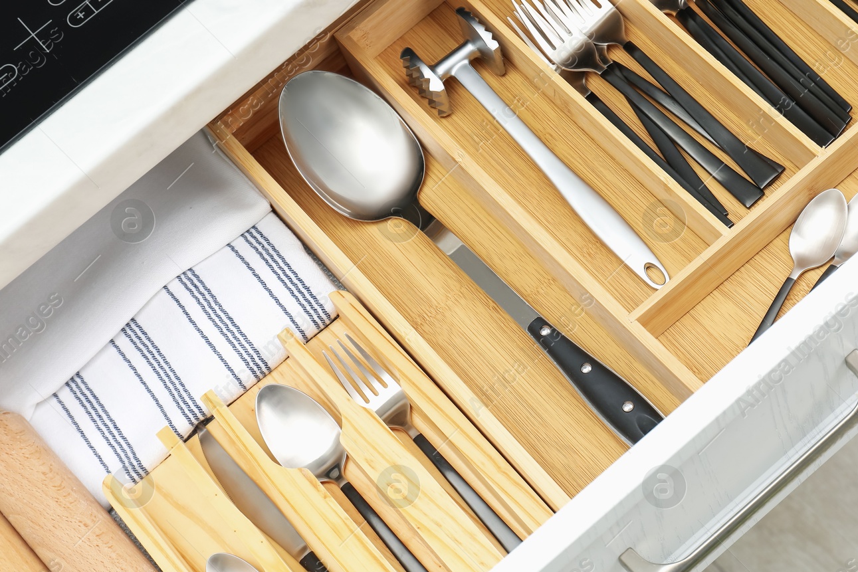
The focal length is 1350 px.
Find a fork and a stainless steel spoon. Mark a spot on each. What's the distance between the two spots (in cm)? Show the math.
Fork: pixel (664, 143), depth ≈ 100.7 cm
Stainless steel spoon: pixel (391, 186), depth ≈ 100.5 cm
Gap across the image ≈ 20.7 cm
Depth gap = 100.7 - 100.5 = 0.2 cm
Total distance = sqrt(gap across the image^2 + depth gap^2) = sqrt(20.7^2 + 0.2^2) = 20.7 cm
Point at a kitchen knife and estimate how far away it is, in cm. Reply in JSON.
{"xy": [278, 528], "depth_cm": 92.3}
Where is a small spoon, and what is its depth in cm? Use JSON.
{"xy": [325, 462], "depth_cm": 92.8}
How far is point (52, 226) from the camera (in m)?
0.85
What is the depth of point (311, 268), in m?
0.98
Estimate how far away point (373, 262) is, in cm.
100.7
